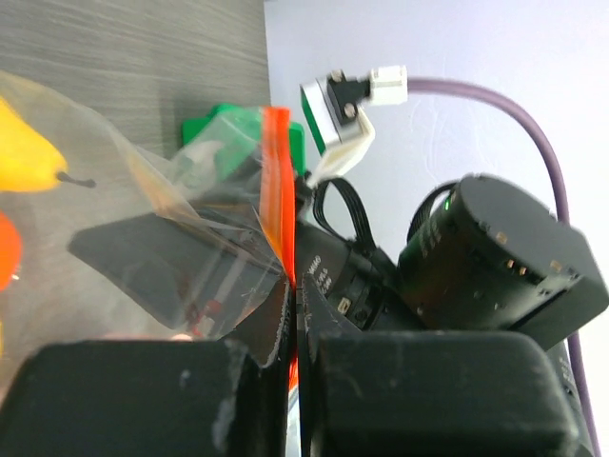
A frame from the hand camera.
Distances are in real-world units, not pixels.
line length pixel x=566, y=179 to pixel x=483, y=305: 21 in.
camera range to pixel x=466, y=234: 6 in.
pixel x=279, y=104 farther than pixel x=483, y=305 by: 20 in.
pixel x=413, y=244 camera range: 7 in.
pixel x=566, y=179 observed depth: 22 in.
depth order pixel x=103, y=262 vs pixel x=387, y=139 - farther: Pixel x=387, y=139.
